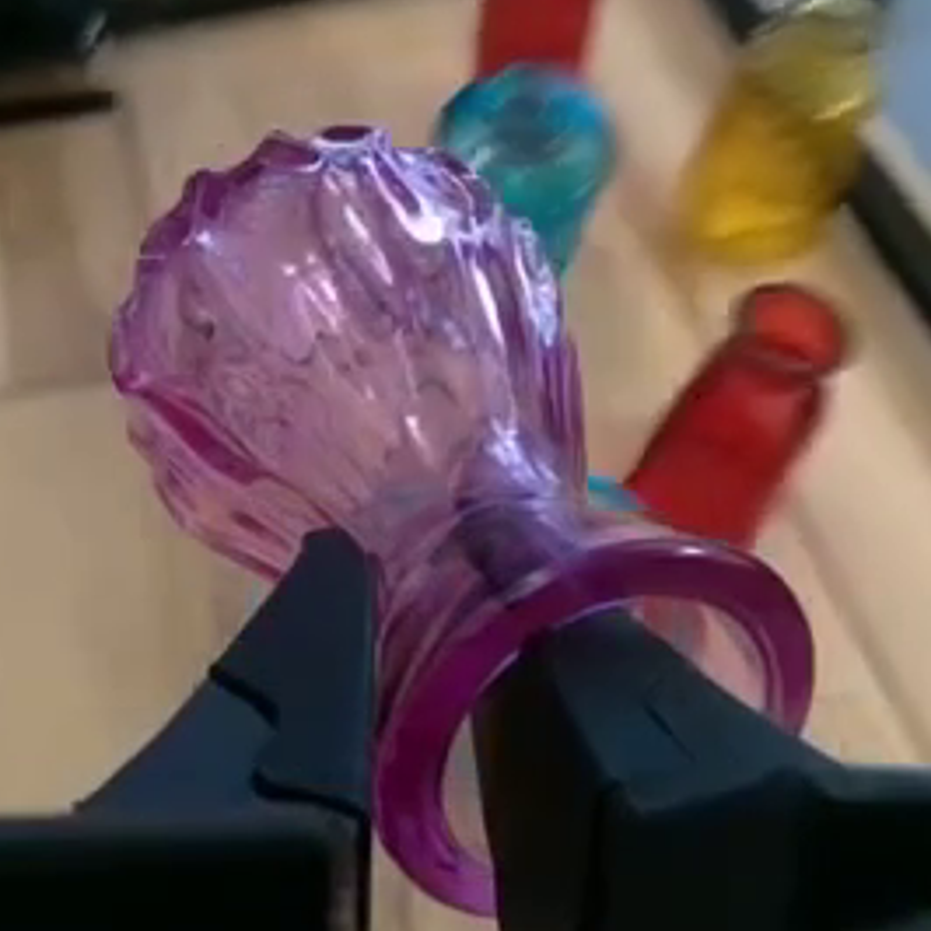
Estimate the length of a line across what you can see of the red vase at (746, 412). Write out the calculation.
True size ≈ 4.1 cm
Edge pixels: (691, 381), (803, 445)
Size in the image = √((803 − 691)² + (445 − 381)²) = 129 px
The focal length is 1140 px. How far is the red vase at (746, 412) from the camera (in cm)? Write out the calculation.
Distance = focal length × true size / size in the image = 1140 × 4.1 / 129 = 36.2 cm
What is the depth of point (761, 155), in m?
0.454
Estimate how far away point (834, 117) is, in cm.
42.7
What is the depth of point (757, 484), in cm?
38.1
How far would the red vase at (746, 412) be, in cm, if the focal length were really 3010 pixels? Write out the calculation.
Distance = focal length × true size / size in the image = 3010 × 4.1 / 129 = 95.7 cm
